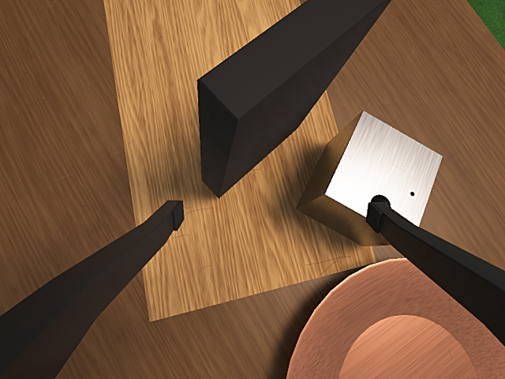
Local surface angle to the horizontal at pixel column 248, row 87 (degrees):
0
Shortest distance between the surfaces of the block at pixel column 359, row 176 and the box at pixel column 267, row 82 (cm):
3.7
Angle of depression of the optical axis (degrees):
74
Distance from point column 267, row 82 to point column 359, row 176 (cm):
13.6
